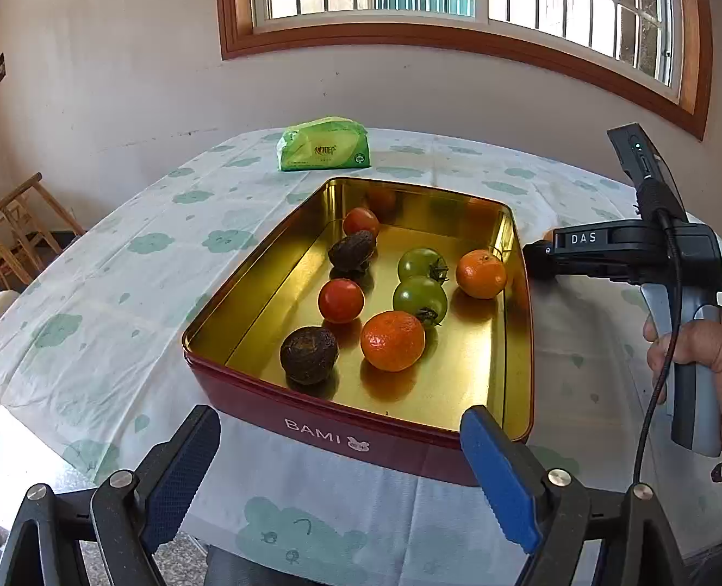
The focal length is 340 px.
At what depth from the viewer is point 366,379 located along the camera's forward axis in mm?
197

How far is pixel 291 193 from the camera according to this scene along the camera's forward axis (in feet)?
1.34

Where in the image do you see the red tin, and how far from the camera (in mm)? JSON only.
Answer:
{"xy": [370, 438], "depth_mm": 134}

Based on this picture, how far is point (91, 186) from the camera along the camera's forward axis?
4.052 feet

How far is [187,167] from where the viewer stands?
1.768 feet

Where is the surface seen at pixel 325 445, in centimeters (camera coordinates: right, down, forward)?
(-1.7, 7.7, 15.6)

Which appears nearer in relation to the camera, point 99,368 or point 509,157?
point 99,368

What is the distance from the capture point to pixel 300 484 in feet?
0.48

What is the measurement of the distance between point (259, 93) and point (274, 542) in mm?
1089

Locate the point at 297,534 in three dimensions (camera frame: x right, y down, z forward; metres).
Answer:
(-0.029, 0.114, 0.126)

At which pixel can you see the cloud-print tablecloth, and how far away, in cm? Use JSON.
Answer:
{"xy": [87, 296], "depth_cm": 25.5}

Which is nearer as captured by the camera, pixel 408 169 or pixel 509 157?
pixel 408 169

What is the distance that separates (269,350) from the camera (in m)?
0.21

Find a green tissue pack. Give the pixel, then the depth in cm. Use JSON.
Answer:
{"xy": [325, 145], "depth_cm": 45.6}

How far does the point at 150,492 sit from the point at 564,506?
0.10m

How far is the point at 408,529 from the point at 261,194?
399mm

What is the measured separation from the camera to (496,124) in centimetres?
78.6

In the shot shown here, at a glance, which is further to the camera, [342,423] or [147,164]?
[147,164]

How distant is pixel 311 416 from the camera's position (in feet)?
0.45

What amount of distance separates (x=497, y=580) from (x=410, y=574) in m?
0.04
